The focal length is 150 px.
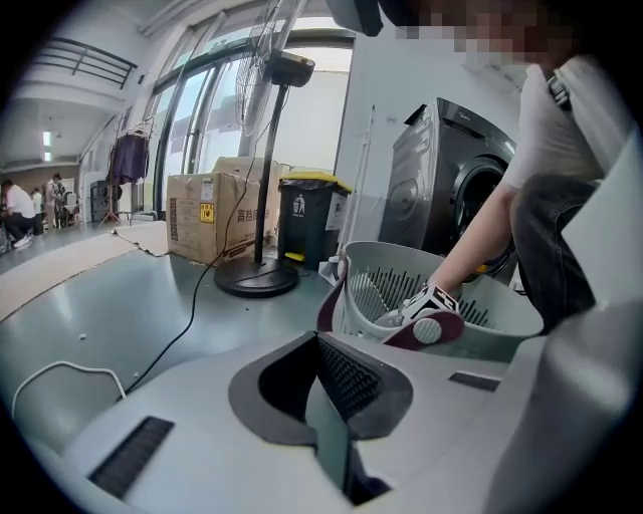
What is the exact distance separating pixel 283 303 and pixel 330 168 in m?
1.262

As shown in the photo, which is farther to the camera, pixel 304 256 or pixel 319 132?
pixel 319 132

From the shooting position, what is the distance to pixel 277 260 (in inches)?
32.20

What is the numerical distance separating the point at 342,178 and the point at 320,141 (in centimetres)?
56.0

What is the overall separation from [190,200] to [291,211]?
556 millimetres

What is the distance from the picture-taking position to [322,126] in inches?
46.79

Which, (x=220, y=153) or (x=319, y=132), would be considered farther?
(x=220, y=153)

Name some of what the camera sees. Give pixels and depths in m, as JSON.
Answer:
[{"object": "basket", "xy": [397, 285], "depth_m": 0.371}, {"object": "bin", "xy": [307, 217], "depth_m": 0.827}, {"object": "cardboard box", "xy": [206, 217], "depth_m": 0.623}, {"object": "dark washing machine", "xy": [453, 181], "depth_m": 0.356}, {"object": "fan stand", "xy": [255, 277], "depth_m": 0.602}]

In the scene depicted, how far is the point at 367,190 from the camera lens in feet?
3.114

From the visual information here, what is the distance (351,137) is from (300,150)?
0.542 meters

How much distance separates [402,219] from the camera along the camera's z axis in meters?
0.590

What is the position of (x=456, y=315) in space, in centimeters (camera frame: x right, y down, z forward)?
(8.3, 3.6, 7.1)

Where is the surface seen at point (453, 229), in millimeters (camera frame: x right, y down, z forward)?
(436, -91, 401)

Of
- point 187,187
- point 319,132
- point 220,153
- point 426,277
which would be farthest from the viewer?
point 220,153

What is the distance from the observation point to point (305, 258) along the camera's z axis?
0.899m

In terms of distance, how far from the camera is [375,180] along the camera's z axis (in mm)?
999

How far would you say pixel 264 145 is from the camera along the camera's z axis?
1.287 meters

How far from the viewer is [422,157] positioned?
42.9cm
